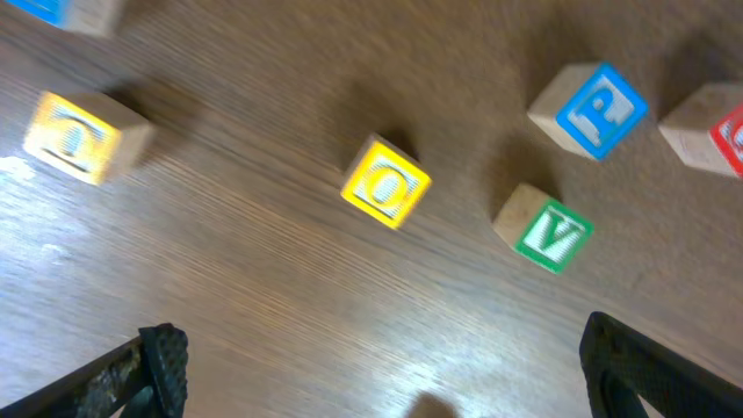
Which direction, right or left, gets the blue block @ (605, 109) over to the yellow cube @ (88, 137)?
[1] left
[2] right
[1] left
If the camera-carrying gripper advances 20 cm, do the fingertips travel past the point even with the yellow cube @ (88, 137)?
[1] No
[2] Yes
[2] Yes
Does a 4 cm forward stroke of the gripper carry the fingertips past the blue block @ (605, 109)?
[1] Yes
[2] No
[2] No
In this image, which way should the gripper move vertically to get farther from the blue block @ (605, 109)? Select up or down.
[1] up
[2] down
[2] down
